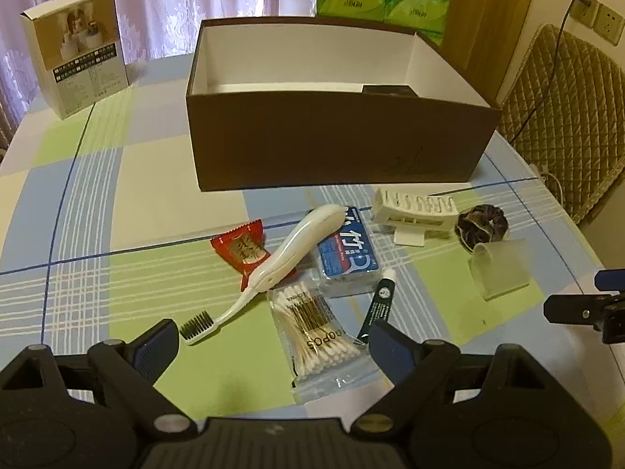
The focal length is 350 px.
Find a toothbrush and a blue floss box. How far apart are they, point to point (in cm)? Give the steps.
Toothbrush: pixel (324, 221), depth ~ 29.5 cm
Blue floss box: pixel (347, 263), depth ~ 29.0 cm
Difference in the image plane ~ 4.1 cm
Depth difference = 29.5 - 29.0 = 0.5 cm
Total distance = sqrt(difference in the image plane**2 + depth difference**2) = sqrt(4.1**2 + 0.5**2) = 4.1 cm
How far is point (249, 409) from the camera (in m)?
0.240
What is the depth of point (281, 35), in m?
0.456
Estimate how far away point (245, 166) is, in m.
0.351
